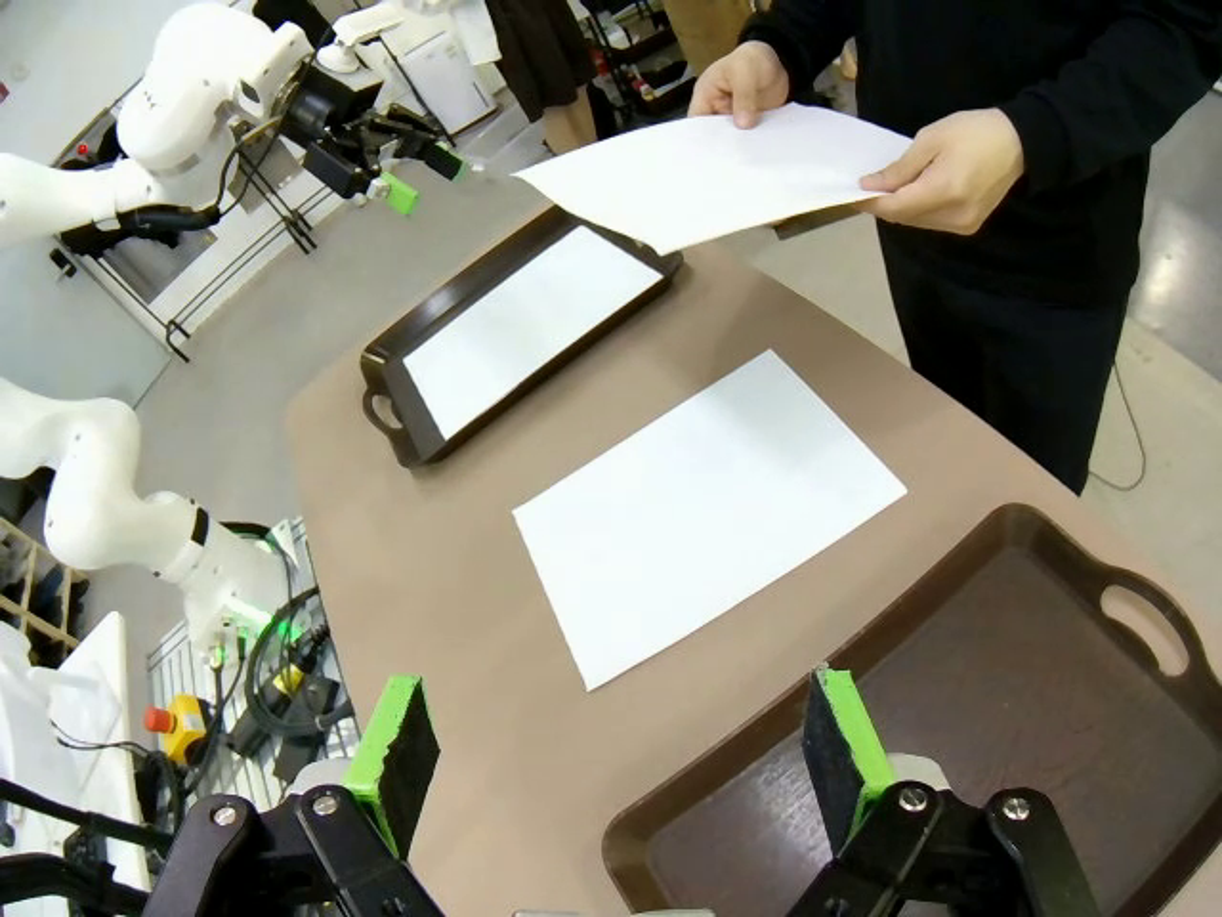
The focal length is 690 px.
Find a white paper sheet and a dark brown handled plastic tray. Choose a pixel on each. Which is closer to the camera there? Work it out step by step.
White paper sheet: at (694, 514), depth: about 58.0 cm
Dark brown handled plastic tray: at (995, 673), depth: about 40.4 cm
Comparison: 40.4 < 58.0
Closer: dark brown handled plastic tray
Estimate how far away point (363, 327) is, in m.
2.968
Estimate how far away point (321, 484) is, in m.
0.830
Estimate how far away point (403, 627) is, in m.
0.643
